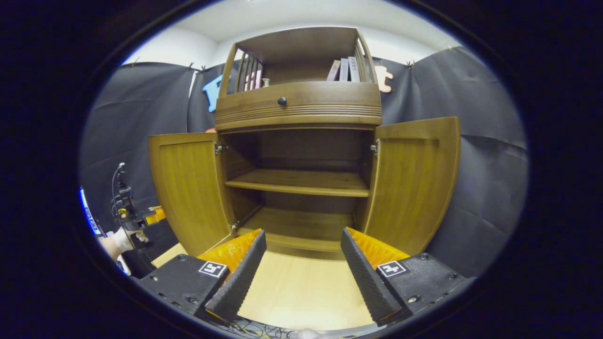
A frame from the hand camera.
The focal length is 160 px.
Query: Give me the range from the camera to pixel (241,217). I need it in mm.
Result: Around 674 mm
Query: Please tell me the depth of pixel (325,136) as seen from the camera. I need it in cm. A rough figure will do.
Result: Around 78 cm
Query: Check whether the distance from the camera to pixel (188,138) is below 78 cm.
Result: Yes
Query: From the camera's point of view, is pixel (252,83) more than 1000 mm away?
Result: No
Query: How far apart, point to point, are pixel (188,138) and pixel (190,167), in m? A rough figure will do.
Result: Around 0.11 m
